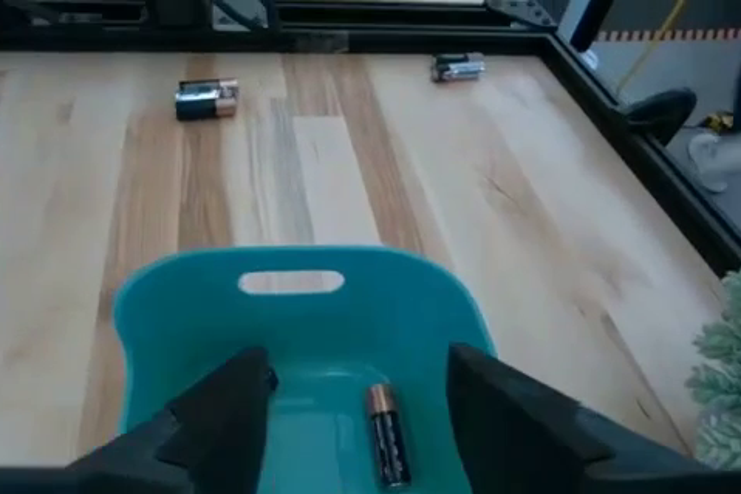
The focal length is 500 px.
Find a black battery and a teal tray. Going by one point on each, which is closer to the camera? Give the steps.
Black battery: pixel (204, 98), depth ≈ 39.7 cm
Teal tray: pixel (359, 335), depth ≈ 25.1 cm
Depths: 25.1 < 39.7
Answer: teal tray
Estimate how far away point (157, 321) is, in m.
0.215
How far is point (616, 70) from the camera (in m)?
2.239
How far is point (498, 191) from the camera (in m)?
0.376
